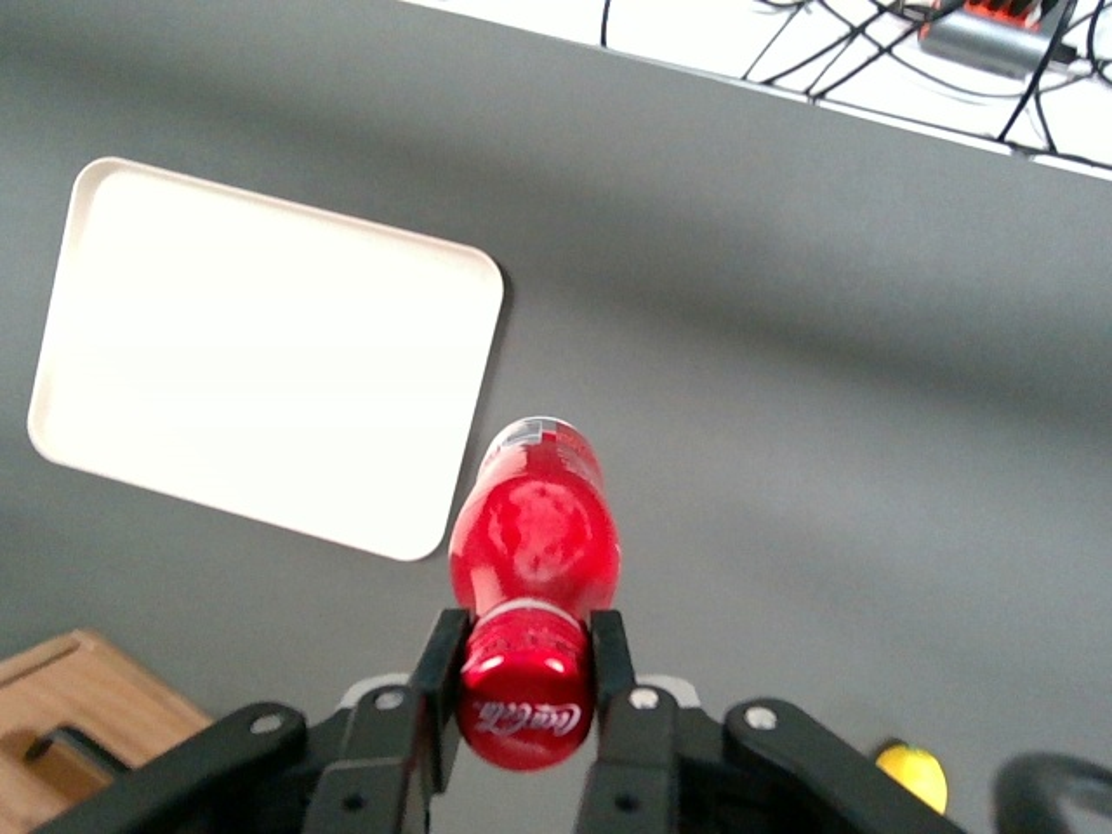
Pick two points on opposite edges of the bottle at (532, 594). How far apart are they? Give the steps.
Physical size ≈ 4.0 cm
Opposite edges: (456, 594), (612, 594)
Size in pixels = 612 − 456 = 156 px
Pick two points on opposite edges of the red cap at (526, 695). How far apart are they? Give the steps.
Physical size ≈ 3.1 cm
Opposite edges: (518, 770), (538, 601)
Size in pixels = √((538 − 518)² + (770 − 601)²) = 170 px
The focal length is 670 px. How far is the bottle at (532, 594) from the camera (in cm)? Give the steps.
Depth = focal length × physical size ÷ size in pixels = 670 × 4.0 ÷ 156 = 17.2 cm
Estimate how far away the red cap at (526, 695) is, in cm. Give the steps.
Depth = focal length × physical size ÷ size in pixels = 670 × 3.1 ÷ 170 = 12.2 cm
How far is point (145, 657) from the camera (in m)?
0.585
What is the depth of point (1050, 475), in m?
0.544
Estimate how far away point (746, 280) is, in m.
0.547
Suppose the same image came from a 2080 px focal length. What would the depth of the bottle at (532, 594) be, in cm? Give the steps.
Depth = focal length × physical size ÷ size in pixels = 2080 × 4.0 ÷ 156 = 53.3 cm
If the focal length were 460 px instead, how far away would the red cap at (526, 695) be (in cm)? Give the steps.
Depth = focal length × physical size ÷ size in pixels = 460 × 3.1 ÷ 170 = 8.4 cm
